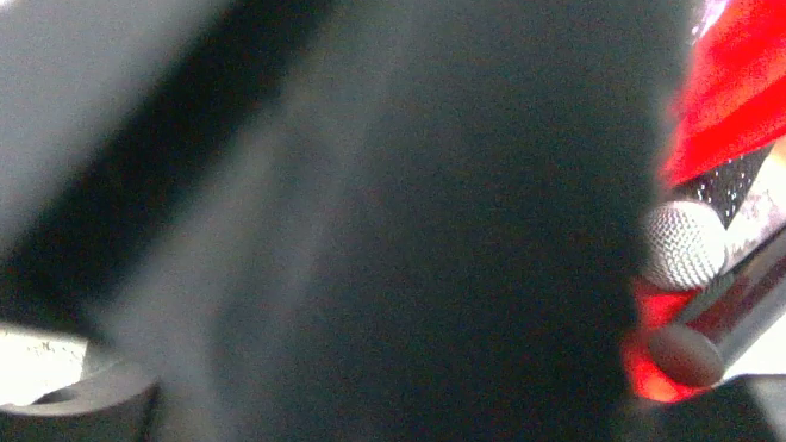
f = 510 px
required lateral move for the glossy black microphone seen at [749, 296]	right
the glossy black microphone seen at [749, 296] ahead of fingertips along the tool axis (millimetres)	64
